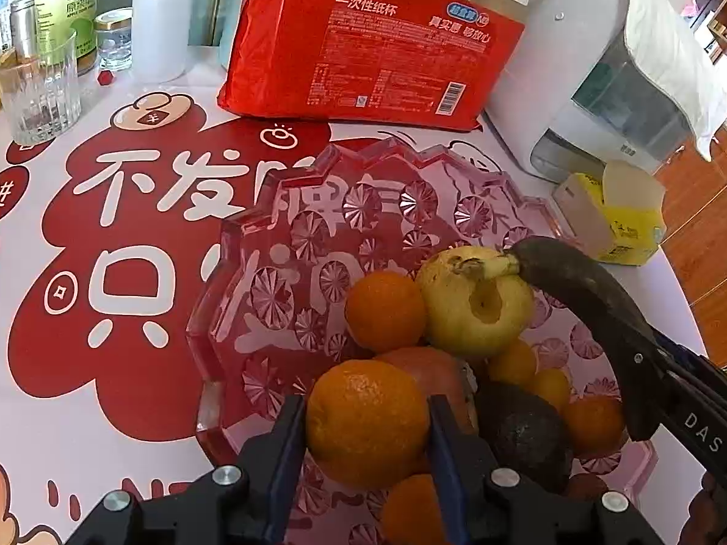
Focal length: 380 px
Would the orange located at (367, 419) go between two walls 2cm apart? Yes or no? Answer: no
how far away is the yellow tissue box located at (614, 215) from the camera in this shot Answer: approx. 33.2cm
